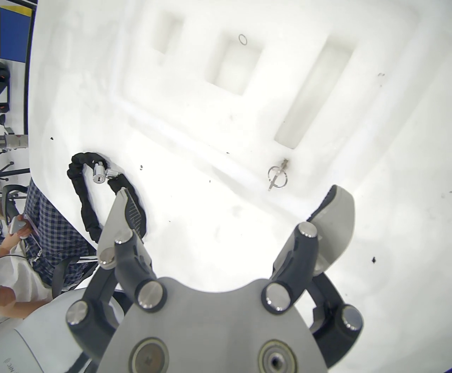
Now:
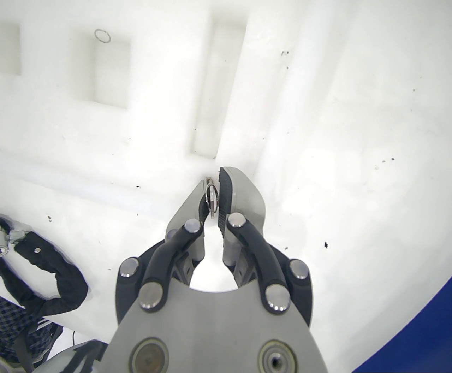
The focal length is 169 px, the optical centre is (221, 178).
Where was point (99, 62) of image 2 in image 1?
[230, 58]
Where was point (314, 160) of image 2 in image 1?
[384, 173]
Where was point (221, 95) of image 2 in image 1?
[318, 97]
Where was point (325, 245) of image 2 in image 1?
[373, 260]
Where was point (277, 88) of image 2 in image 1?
[367, 100]
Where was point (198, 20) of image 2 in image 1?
[316, 39]
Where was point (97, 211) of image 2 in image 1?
[181, 170]
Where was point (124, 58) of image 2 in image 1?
[249, 58]
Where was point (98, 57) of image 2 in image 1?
[230, 54]
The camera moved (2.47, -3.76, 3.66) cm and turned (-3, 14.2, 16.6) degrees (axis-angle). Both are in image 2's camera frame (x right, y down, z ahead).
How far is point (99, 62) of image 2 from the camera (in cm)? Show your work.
In image 1: (230, 58)
Lens distortion: too large to triangulate
Depth ≈ 12.5 cm
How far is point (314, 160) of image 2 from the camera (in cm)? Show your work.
In image 1: (384, 173)
Lens distortion: too large to triangulate
Depth ≈ 15.6 cm
